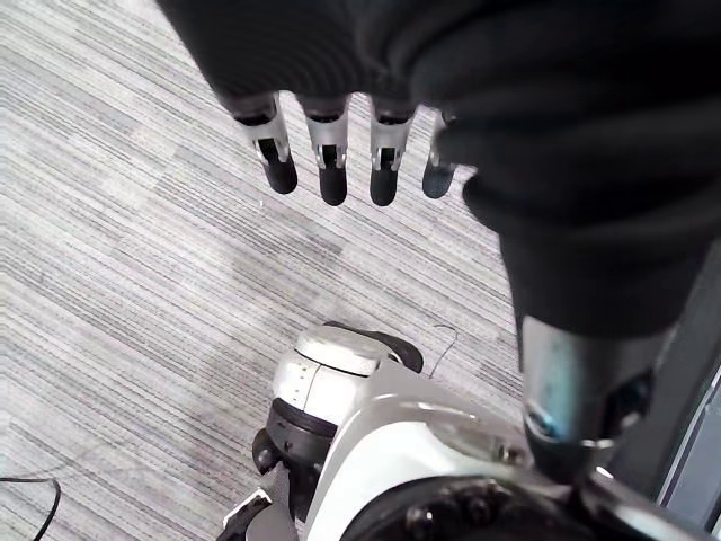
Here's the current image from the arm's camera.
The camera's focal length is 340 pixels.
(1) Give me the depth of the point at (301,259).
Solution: I'd estimate 59.2 cm.
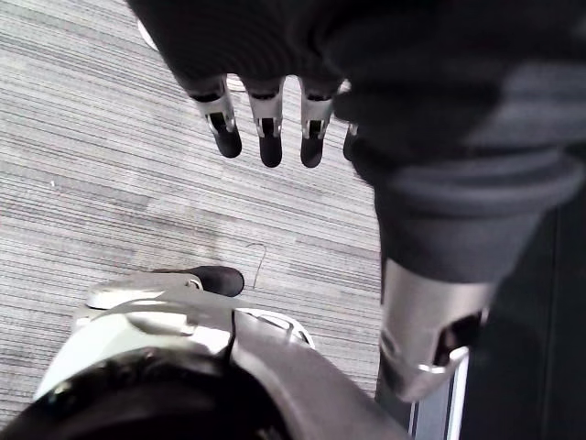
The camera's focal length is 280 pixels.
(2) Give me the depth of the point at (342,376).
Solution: I'd estimate 11.2 cm.
